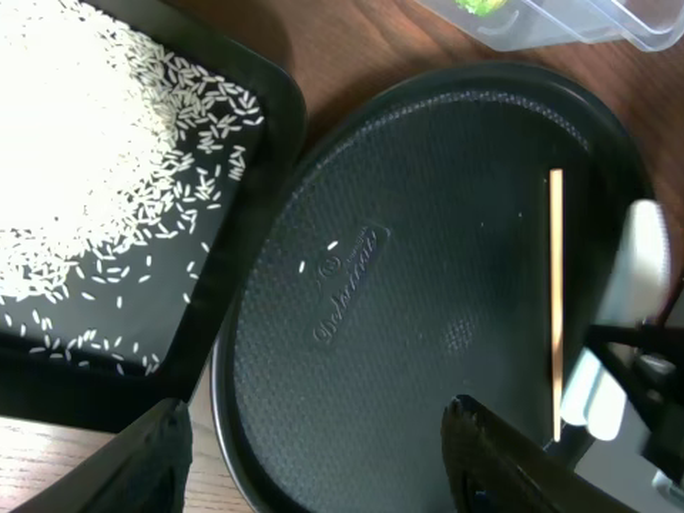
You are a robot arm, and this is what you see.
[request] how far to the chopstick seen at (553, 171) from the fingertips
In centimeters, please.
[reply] About 30.2 cm.
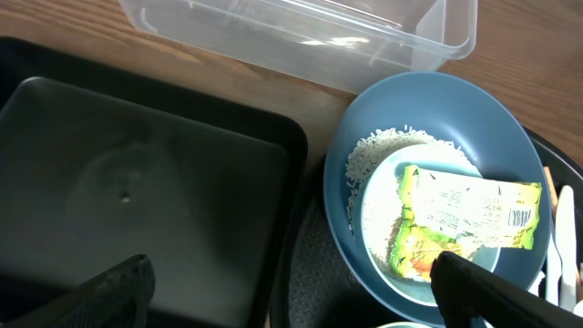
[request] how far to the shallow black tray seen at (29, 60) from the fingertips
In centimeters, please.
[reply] About 30.0 cm.
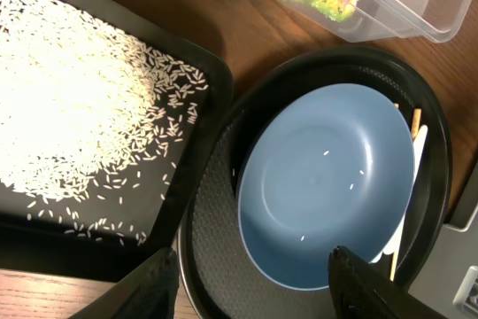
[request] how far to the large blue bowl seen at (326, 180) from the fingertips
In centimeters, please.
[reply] About 23.7 cm.
